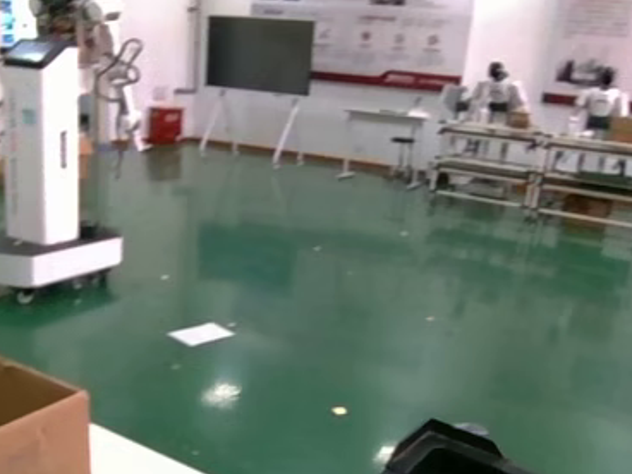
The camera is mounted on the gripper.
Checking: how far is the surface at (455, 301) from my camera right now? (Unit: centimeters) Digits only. 371.1
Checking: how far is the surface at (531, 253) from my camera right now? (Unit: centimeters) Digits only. 491.5
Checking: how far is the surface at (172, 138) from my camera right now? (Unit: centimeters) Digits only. 775.8
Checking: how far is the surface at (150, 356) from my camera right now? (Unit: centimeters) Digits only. 271.9
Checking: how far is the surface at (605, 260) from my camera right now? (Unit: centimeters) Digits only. 493.5
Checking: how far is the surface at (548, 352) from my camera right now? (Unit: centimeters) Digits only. 308.9
